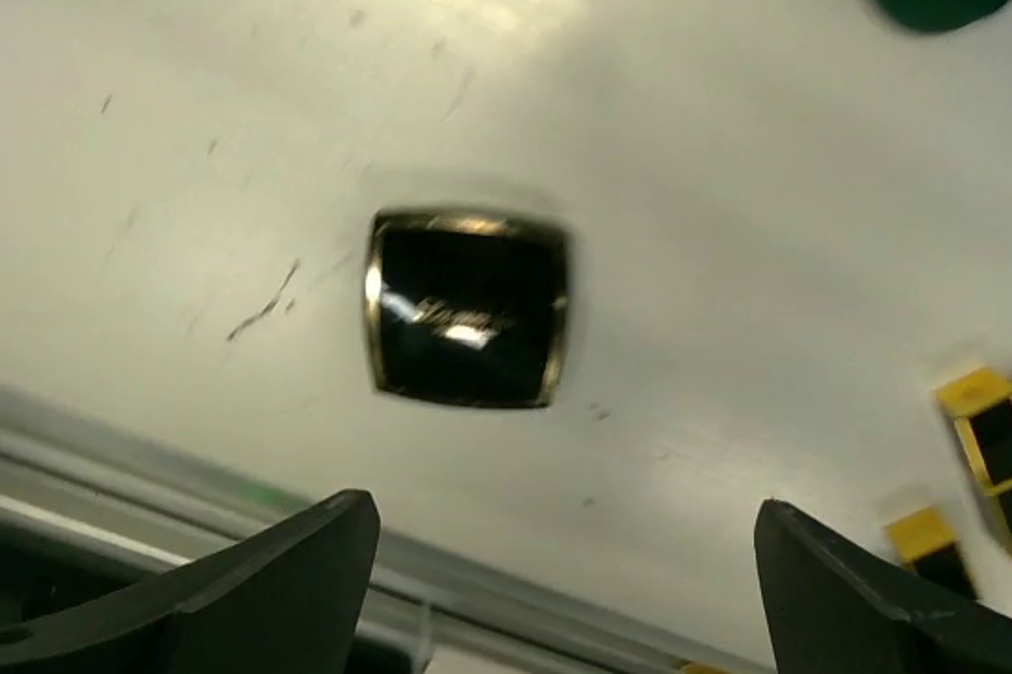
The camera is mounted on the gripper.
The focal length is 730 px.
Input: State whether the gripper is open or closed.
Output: The gripper is open.
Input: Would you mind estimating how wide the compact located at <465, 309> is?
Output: approximately 2.6 in
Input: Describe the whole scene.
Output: A shiny black, squarish object with a gold-coloured rim sits on a pale, scuffed surface between and beyond two dark gripper fingers. Yellow and black objects are partly visible at the right, and a dark green object peeks in at the top right corner. A metallic-looking edge or rail runs diagonally along the bottom left.
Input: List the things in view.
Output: In view are a black squarish object with a gold rim, yellow and black objects, part of a dark green object, a pale scuffed surface, a metallic-looking rail and two dark gripper fingers.
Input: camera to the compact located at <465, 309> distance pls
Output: approximately 9.3 in
